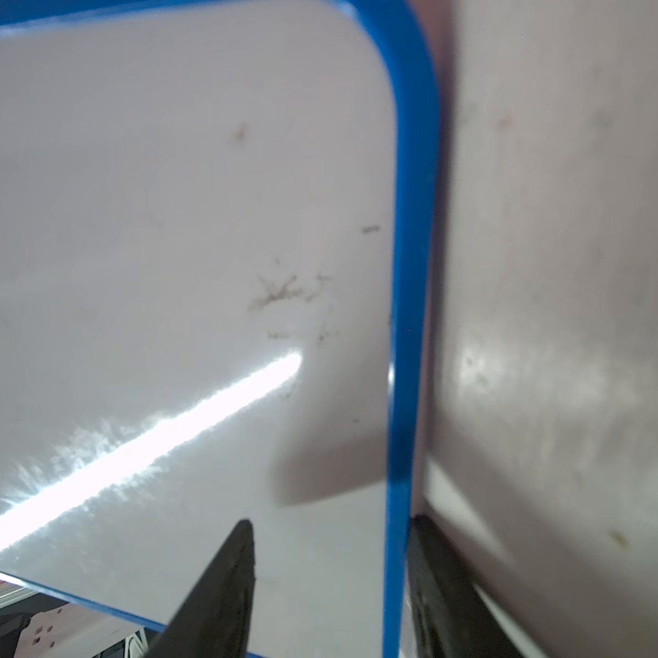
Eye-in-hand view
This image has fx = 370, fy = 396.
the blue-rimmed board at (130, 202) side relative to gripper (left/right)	left
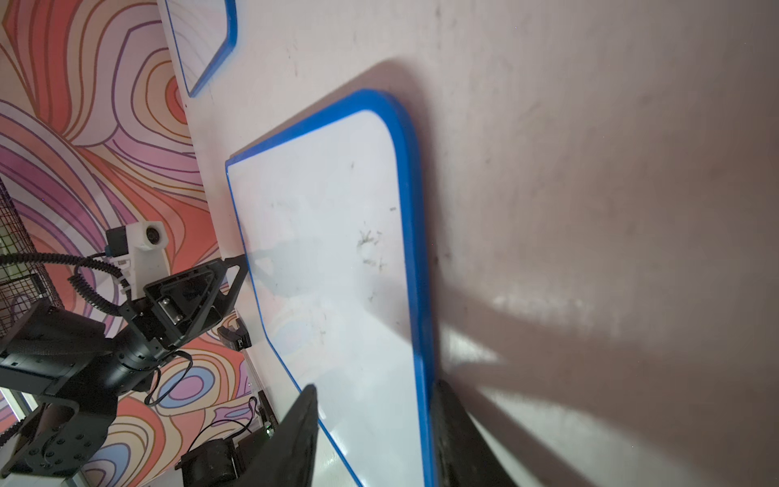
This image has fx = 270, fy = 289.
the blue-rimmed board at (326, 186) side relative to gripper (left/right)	left
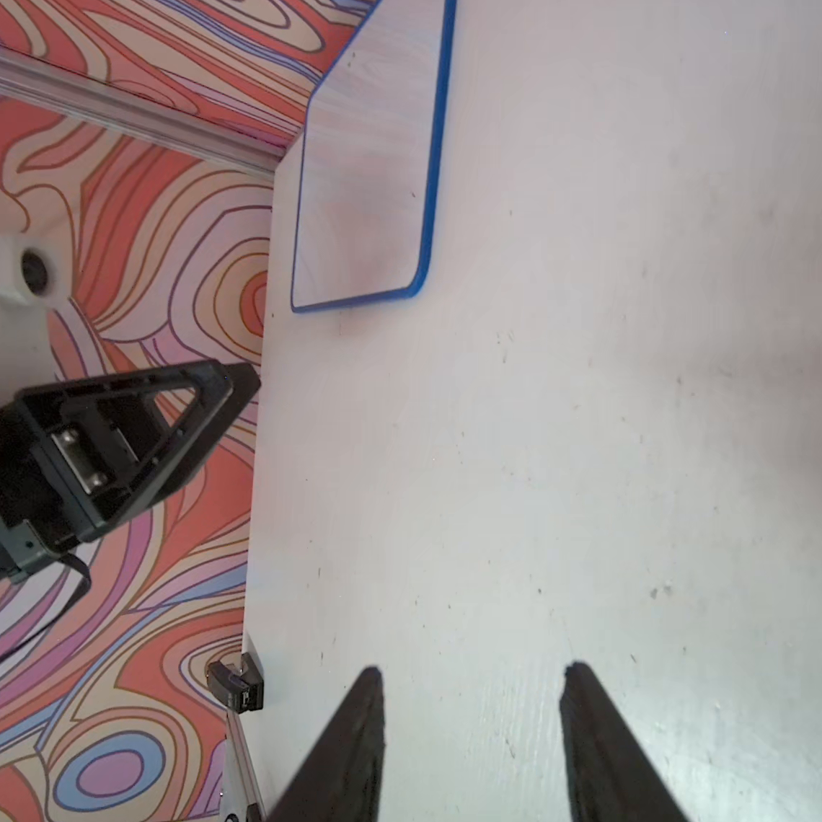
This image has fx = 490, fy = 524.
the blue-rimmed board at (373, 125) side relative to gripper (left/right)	left
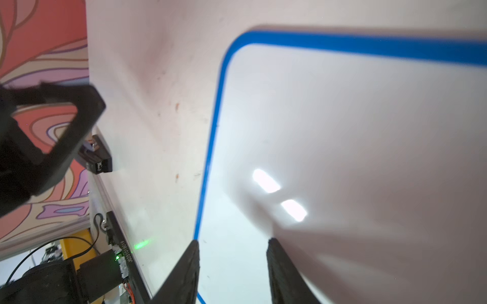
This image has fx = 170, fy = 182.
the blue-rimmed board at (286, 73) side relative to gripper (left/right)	right
